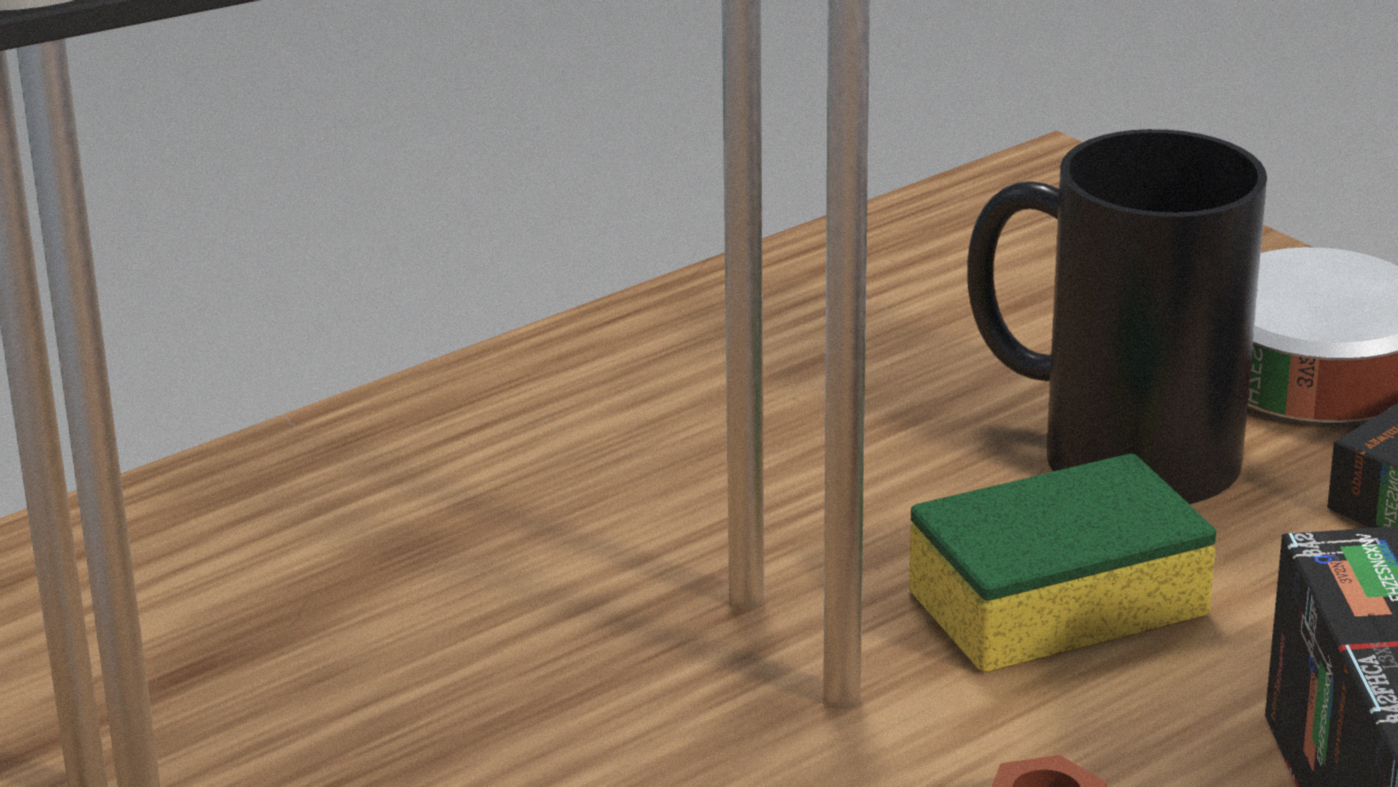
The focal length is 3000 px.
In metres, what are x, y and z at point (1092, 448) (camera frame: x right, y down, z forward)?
(0.138, 0.019, 1.051)

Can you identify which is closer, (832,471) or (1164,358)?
(832,471)

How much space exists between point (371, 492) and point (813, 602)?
0.172 metres

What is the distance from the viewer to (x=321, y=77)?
3631mm

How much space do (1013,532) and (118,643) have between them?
0.307 meters

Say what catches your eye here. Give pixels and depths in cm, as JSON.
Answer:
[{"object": "mug", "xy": [1141, 303], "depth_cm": 101.6}]

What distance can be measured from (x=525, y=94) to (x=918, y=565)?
2.630 metres

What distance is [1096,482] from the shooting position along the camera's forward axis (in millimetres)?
1003

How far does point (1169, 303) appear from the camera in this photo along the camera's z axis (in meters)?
1.014

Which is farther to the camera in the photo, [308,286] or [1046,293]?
[308,286]

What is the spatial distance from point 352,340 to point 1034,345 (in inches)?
76.61

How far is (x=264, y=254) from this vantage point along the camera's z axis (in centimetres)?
321.7

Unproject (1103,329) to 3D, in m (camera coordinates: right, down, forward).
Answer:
(0.139, -0.022, 1.027)

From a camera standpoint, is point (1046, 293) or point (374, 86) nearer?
point (1046, 293)

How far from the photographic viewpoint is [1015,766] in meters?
0.895

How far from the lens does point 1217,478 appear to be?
3.468 feet

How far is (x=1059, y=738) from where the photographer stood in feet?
3.069

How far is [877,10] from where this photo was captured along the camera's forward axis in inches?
149.22
